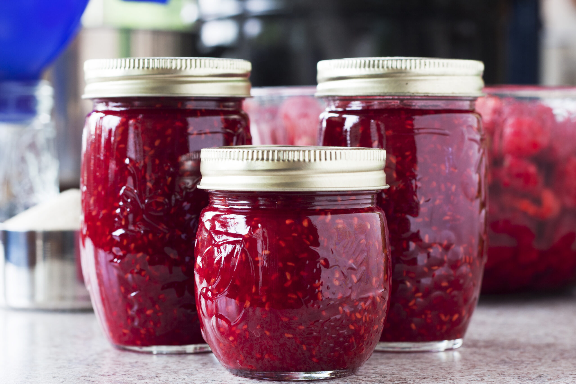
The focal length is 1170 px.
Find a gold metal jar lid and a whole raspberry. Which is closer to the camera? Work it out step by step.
Gold metal jar lid: pixel (291, 168), depth ≈ 43.9 cm
Whole raspberry: pixel (524, 136), depth ≈ 58.4 cm
Comparison: 43.9 < 58.4
Closer to the camera: gold metal jar lid
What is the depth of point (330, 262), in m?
0.440
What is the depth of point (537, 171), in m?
0.588
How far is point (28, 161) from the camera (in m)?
0.771
